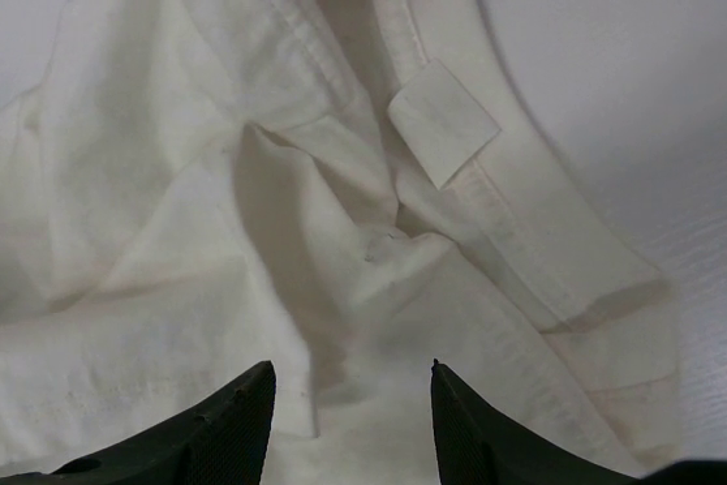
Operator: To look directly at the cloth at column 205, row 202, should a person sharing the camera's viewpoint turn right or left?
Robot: Left.
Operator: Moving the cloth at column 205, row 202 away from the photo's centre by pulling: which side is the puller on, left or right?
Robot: Left.
